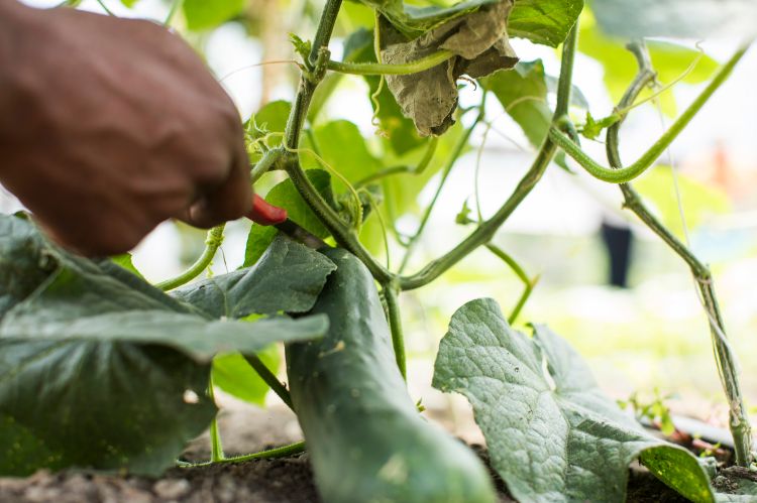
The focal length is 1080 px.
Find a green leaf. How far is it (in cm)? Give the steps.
Location: (264, 284)
Edges: (172, 294), (335, 266)
Span in pixels = sqrt((335 - 172)^2 + (294 - 266)^2) = 165 px
Actual span ≈ 9.5 cm
Depth = focal length * actual span / span in pixels = 1080 * 9.5 / 165 = 62.2 cm
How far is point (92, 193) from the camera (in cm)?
50.9
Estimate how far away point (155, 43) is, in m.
0.537
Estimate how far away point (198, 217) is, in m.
0.582
